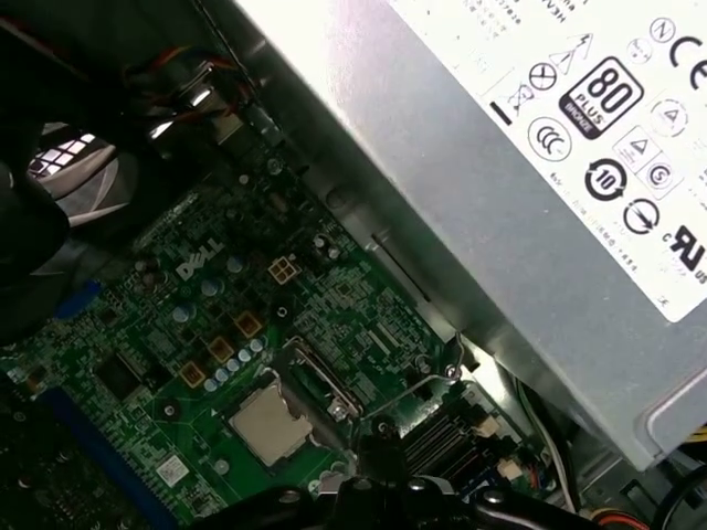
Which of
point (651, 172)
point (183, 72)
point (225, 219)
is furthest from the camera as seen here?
point (225, 219)

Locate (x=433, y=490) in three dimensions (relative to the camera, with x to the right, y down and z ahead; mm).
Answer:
(20, 55, 109)

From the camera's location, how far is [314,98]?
75mm

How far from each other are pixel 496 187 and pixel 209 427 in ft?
0.648

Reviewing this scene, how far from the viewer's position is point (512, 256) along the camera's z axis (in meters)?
0.071

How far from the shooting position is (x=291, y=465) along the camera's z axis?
21.6 cm

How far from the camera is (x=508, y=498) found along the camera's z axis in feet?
0.335

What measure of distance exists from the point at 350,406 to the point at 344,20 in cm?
17.9

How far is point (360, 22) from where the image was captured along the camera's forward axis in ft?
0.232

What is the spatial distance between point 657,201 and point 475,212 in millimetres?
30

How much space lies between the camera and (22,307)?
0.155 m

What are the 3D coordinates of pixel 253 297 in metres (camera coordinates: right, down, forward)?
(-0.049, 0.013, 0.215)

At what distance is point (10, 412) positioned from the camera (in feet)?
0.619

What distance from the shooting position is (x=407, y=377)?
215 millimetres

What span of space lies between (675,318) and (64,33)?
15.2 centimetres

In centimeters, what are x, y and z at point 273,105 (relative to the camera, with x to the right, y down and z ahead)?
(-2.9, -5.9, 15.7)

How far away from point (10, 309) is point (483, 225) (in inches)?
6.51

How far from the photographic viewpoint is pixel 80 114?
102 mm

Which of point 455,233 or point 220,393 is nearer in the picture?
point 455,233

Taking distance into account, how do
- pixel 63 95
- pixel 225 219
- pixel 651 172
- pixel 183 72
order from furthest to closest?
pixel 225 219, pixel 183 72, pixel 63 95, pixel 651 172

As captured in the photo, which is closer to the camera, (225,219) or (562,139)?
(562,139)

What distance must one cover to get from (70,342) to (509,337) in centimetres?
21.9

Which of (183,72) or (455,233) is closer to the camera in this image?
(455,233)
